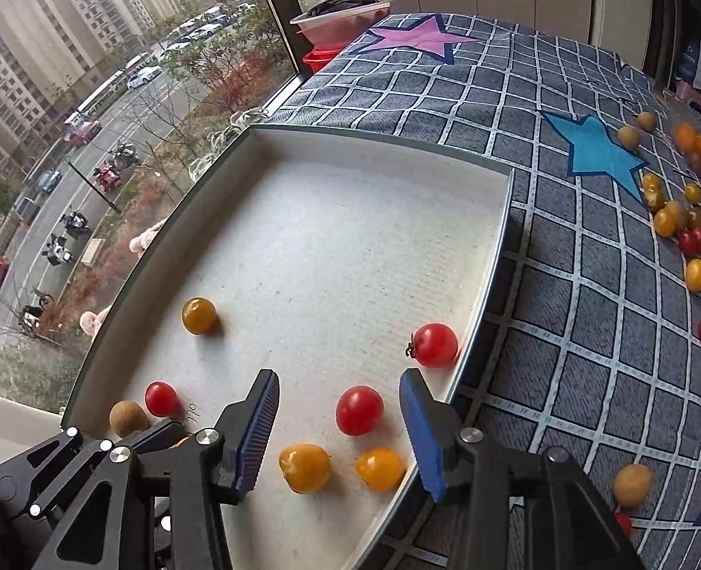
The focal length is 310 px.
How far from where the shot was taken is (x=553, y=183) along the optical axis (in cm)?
18.7

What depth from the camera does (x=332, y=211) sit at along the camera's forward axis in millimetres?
205

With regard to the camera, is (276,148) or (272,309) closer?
(272,309)

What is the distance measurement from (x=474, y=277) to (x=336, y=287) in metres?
0.080

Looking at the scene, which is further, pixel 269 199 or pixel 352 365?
pixel 269 199

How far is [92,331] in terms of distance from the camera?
0.566 m

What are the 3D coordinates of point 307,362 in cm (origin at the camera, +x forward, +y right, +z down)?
(15.9, -2.3, 4.1)

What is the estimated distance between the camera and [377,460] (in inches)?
4.60

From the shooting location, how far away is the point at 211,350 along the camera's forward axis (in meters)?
0.173

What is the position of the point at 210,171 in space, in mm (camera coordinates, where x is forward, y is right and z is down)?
(210, -108, -89)

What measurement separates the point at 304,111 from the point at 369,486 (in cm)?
32.5

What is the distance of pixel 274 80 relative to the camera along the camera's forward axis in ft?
3.731

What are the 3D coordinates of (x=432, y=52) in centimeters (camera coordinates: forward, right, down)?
(31.5, 11.2, -31.1)

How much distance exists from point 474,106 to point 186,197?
260 mm

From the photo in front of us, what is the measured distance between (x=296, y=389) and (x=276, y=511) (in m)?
0.069

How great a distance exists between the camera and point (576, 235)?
16.6cm

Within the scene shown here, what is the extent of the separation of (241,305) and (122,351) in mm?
103

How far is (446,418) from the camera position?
0.086 metres

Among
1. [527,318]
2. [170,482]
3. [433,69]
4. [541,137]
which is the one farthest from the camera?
[433,69]

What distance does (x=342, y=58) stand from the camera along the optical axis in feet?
1.109

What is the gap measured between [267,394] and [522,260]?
0.158 metres

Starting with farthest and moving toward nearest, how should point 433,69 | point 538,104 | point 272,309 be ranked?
point 433,69 > point 538,104 > point 272,309

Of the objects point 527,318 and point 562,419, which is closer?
point 562,419
